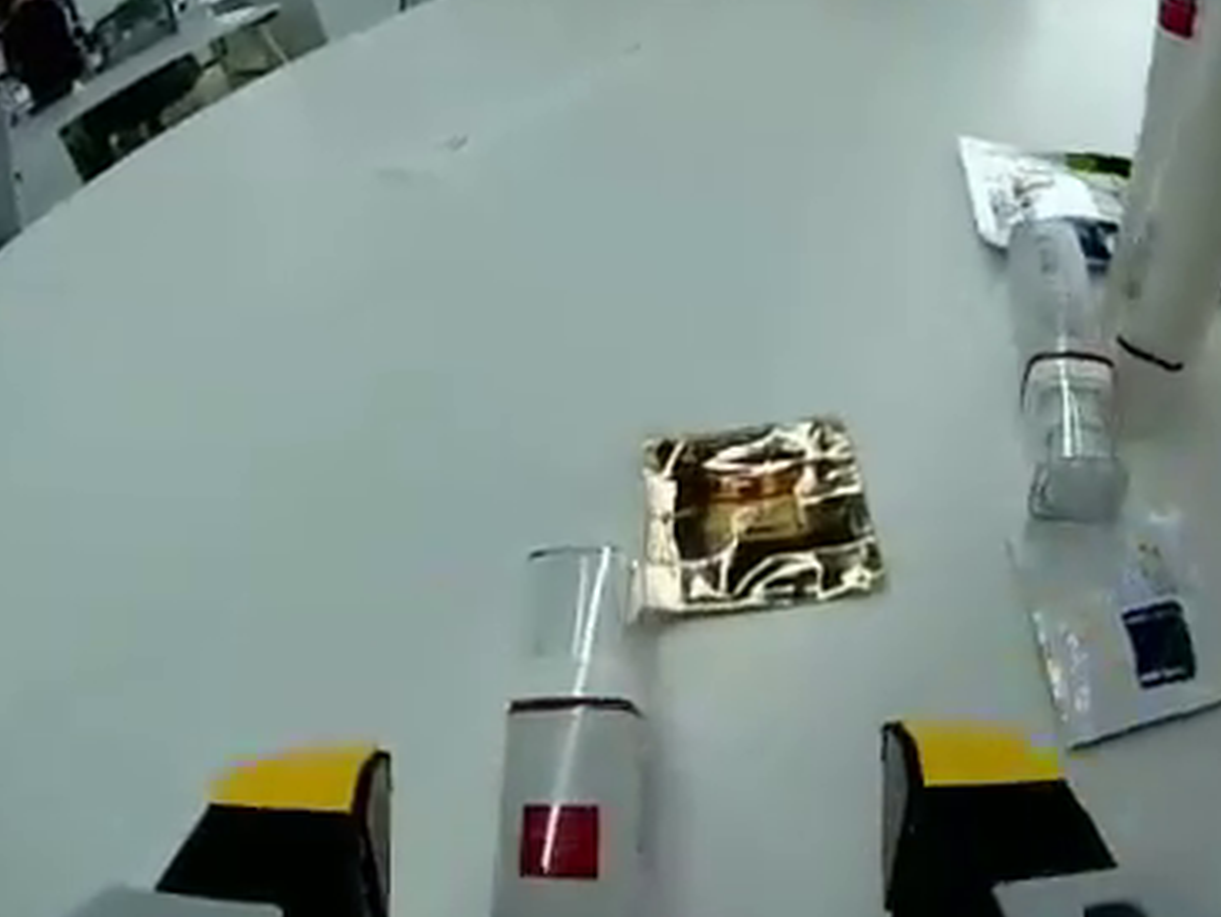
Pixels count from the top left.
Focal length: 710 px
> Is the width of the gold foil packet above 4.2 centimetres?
yes
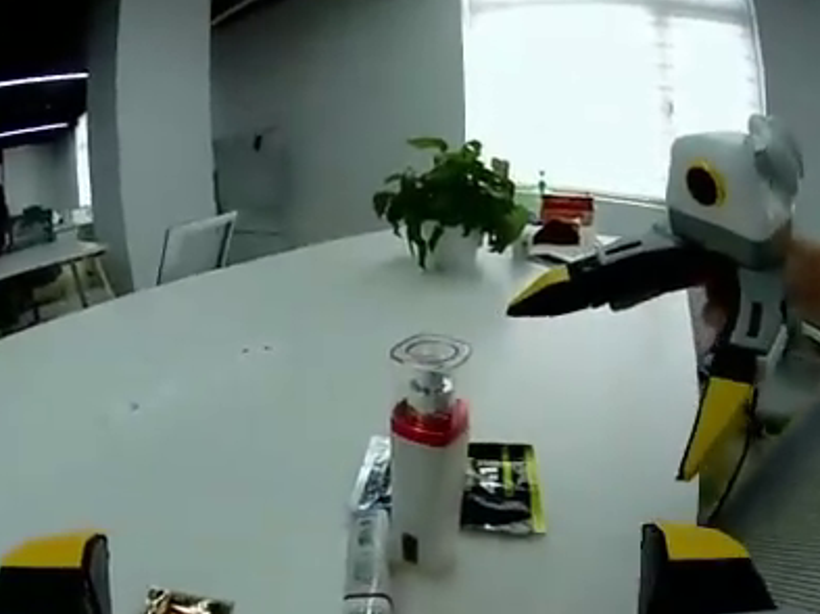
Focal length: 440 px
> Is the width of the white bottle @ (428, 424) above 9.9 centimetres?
no
